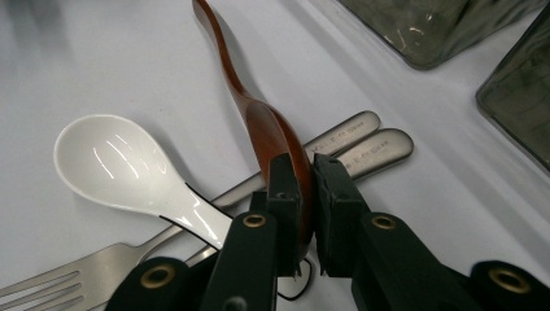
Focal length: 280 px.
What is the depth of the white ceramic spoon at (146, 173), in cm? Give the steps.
Real size ≈ 3.3 cm
Opposite edges: (132, 211), (157, 145)
Size in pixels = √((157 − 132)² + (211 − 145)²) = 71 px
Distance from the camera = focal length × real size / size in pixels = 280 × 3.3 / 71 = 13.0 cm
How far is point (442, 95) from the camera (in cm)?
14.2
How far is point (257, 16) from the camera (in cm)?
18.9
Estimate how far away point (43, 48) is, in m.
0.211
